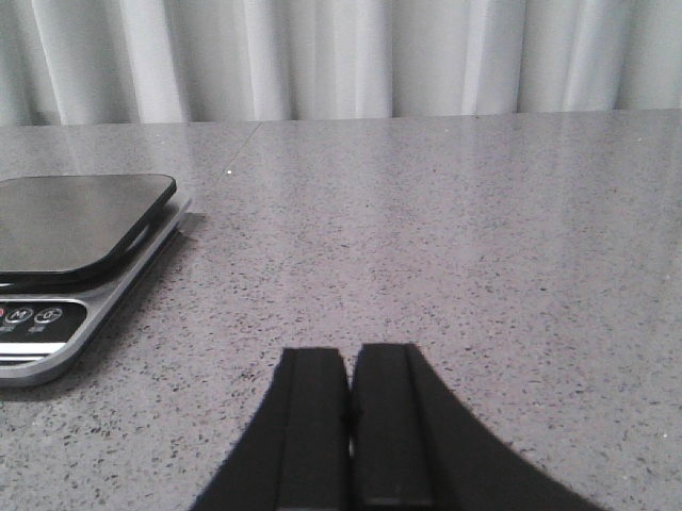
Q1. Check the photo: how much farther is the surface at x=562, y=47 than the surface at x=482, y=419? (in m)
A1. 0.427

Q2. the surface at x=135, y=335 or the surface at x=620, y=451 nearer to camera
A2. surface at x=620, y=451

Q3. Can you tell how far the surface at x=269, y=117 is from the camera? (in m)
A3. 0.687

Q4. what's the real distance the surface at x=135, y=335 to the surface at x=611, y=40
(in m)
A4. 0.625

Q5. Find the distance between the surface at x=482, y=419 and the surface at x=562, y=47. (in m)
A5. 0.568

